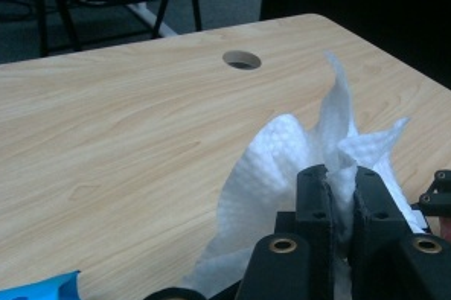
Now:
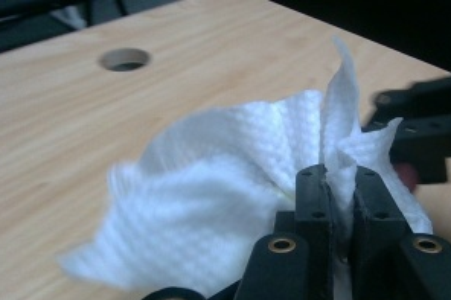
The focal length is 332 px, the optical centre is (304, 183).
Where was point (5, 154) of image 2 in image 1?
[167, 116]
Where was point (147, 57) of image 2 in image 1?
[258, 60]
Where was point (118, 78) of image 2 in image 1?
[237, 74]
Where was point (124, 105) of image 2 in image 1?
[245, 95]
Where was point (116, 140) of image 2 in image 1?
[243, 121]
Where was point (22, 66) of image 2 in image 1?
[168, 52]
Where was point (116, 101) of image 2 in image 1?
[239, 91]
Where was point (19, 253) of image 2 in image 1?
[188, 186]
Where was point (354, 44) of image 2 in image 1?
[418, 80]
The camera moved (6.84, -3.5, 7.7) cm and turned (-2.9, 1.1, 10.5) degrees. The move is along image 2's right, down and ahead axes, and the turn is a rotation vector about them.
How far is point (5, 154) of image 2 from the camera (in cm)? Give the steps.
Match in image 1: (167, 116)
Lens distortion: small
Corrected for the turn = (167, 116) rotated by (2.9, -1.1, -10.5) degrees = (146, 125)
Shift in x = 146 − 5 = 141 px
Pixels from centre = 146 − 304 = -158 px
Depth = (focal length × move right − pixels from centre × move ahead) / shift = (332 × 6.84 − (-158) × 7.7) / 141 = (2270.88 − (-1216.6)) / 141 = 3487.48 / 141 = 24.7 cm
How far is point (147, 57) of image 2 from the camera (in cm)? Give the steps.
Match in image 1: (258, 60)
Lens distortion: small
Corrected for the turn = (258, 60) rotated by (2.9, -1.1, -10.5) degrees = (227, 52)
Shift in x = 227 − 147 = 80 px
Pixels from centre = 227 − 304 = -77 px
Depth = (focal length × move right − pixels from centre × move ahead) / shift = (332 × 6.84 − (-77) × 7.7) / 80 = (2270.88 − (-592.9)) / 80 = 2863.78 / 80 = 35.8 cm
